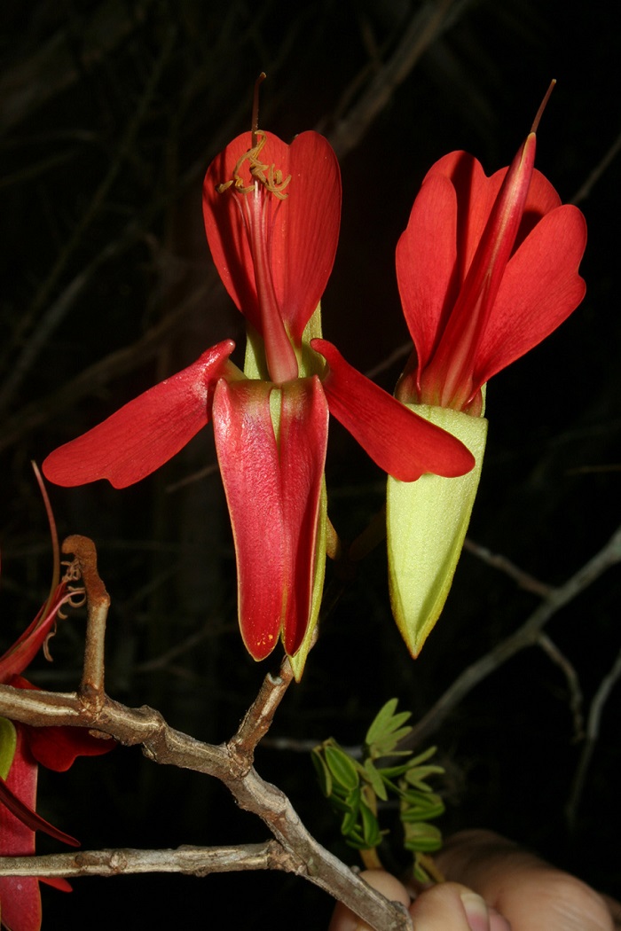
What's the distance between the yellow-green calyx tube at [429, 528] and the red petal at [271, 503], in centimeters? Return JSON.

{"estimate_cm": 2.2}

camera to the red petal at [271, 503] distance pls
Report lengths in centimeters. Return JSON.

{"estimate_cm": 16.2}

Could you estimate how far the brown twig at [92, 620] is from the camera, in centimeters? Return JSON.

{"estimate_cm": 15.2}

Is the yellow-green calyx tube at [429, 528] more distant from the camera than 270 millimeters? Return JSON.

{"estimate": false}

